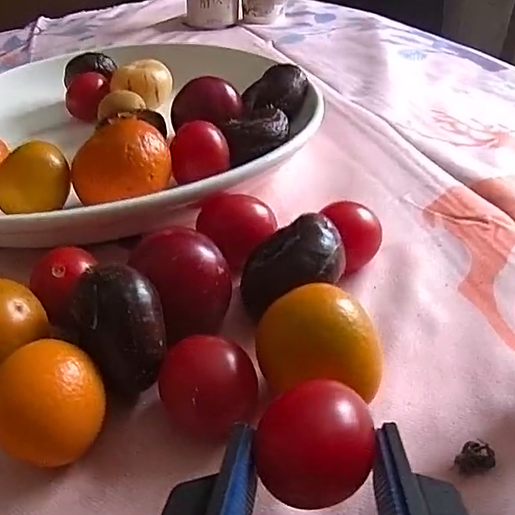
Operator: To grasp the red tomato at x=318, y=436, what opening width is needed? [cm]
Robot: Maybe 2.7 cm.
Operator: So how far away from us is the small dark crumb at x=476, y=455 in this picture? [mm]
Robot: It's roughly 140 mm from the lens.
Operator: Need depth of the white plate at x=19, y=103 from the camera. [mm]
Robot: The depth is 303 mm.
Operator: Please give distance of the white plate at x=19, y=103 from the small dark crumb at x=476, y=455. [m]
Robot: They're about 0.359 m apart.
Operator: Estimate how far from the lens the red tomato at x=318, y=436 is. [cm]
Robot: I'd estimate 11.0 cm.
